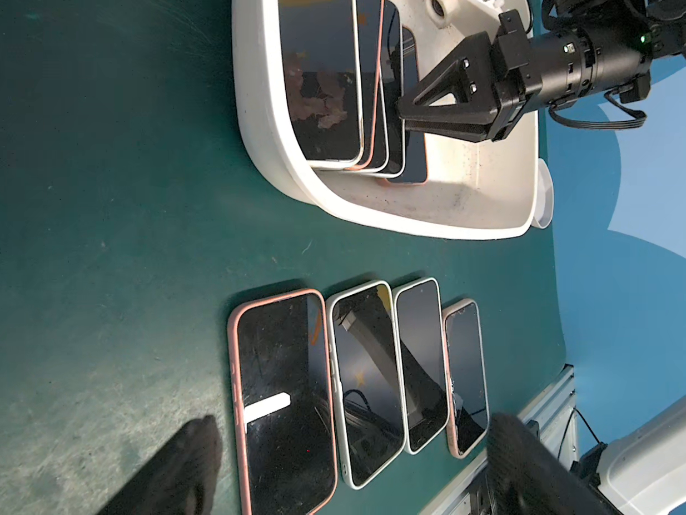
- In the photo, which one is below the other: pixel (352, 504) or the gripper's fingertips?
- pixel (352, 504)
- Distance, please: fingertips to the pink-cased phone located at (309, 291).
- 18.1 centimeters
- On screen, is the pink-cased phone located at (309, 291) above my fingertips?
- yes
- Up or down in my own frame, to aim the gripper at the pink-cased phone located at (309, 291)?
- down
